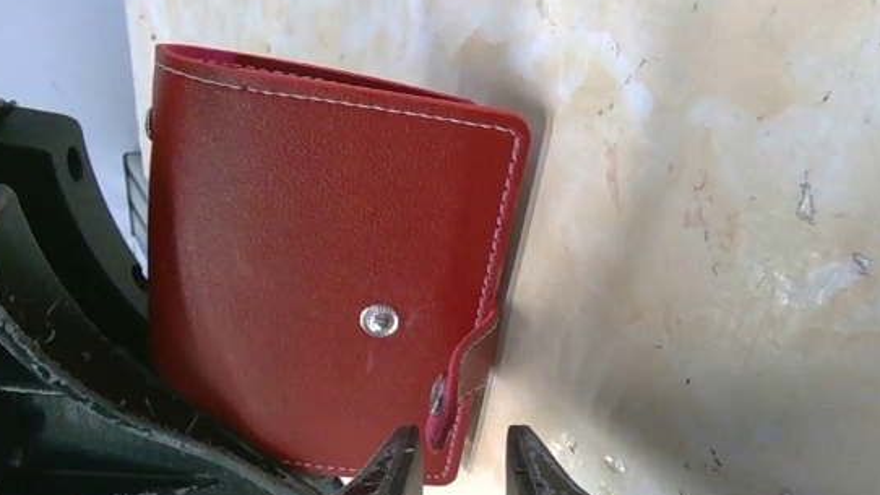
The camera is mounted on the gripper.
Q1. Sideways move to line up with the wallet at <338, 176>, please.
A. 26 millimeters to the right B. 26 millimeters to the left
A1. B.

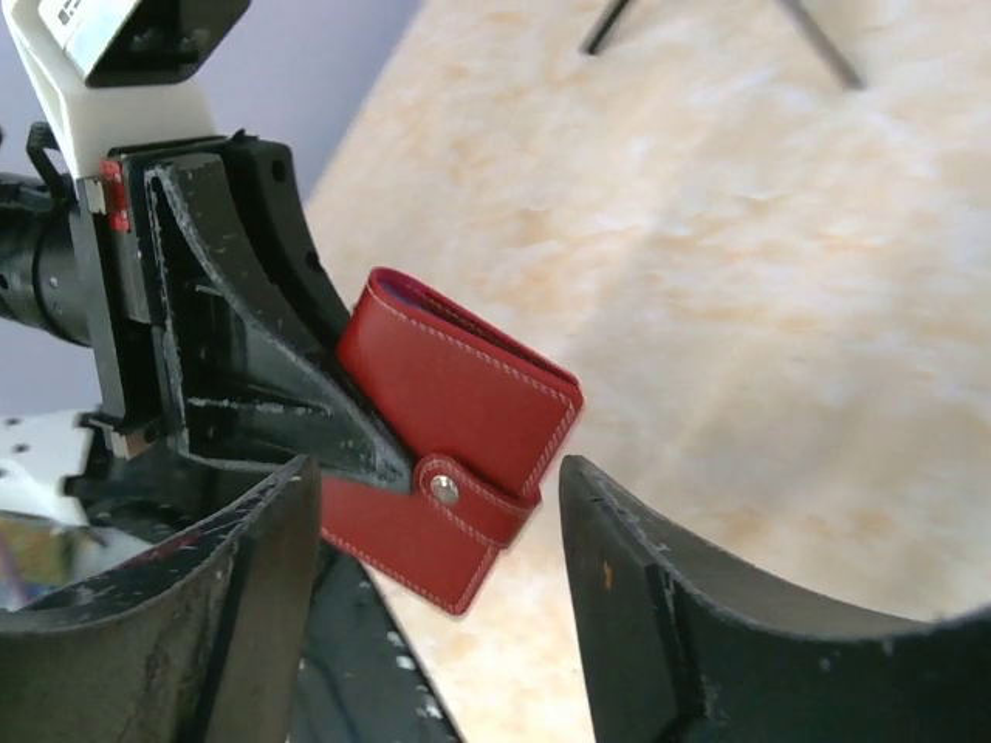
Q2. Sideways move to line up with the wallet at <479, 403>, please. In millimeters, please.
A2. 10 millimeters to the right.

